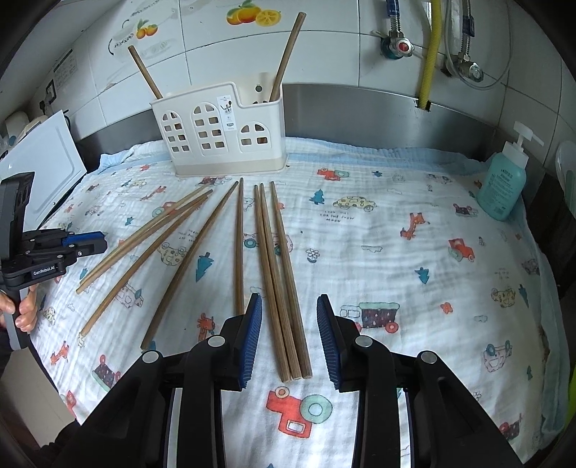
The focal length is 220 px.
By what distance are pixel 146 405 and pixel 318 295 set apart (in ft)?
0.503

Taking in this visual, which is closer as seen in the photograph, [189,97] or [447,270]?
[447,270]

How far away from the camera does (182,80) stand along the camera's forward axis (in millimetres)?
331

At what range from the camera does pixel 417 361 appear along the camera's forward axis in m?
0.062

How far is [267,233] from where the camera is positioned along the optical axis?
0.226m

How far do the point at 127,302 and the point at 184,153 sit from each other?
9.21 inches

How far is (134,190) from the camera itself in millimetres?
325

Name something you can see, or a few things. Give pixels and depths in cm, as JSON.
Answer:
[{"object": "printed cloth", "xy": [413, 273], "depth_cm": 18.4}, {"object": "holder", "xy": [219, 133], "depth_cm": 26.5}]

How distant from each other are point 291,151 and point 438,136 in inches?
11.40

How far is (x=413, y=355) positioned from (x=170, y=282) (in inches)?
8.76

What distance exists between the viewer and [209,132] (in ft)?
0.870

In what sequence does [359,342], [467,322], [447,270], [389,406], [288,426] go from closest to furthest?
[389,406] → [359,342] → [288,426] → [467,322] → [447,270]

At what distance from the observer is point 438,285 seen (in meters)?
0.172

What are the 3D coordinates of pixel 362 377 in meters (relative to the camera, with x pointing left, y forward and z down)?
(-0.026, 0.064, 0.046)

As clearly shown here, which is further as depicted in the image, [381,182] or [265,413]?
[381,182]

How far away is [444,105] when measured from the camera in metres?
0.276

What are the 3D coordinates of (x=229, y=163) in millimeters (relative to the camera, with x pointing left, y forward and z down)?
(85, 302, -119)

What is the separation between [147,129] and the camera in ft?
1.314
